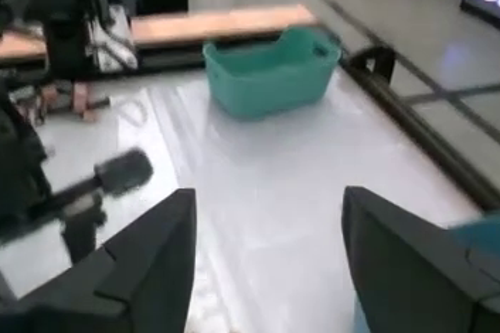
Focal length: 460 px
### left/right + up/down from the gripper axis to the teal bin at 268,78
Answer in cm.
3.3 to the right; 6.4 down

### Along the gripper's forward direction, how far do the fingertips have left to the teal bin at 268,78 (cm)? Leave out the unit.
41.1

